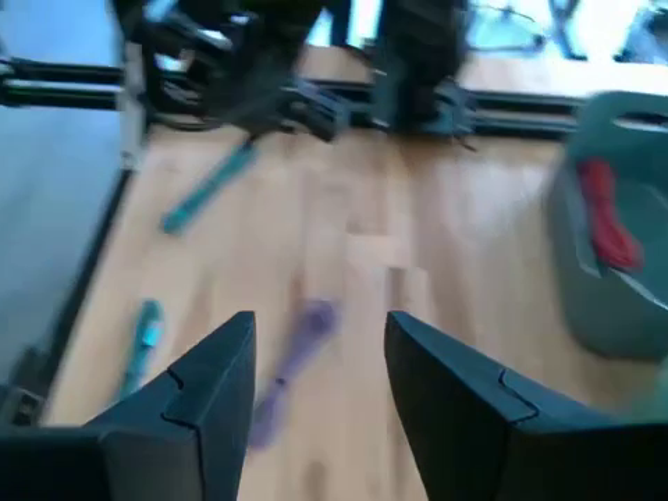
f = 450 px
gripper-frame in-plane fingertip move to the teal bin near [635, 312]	27.6 centimeters right and 11.9 centimeters down.
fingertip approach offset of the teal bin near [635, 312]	23.1 centimeters.
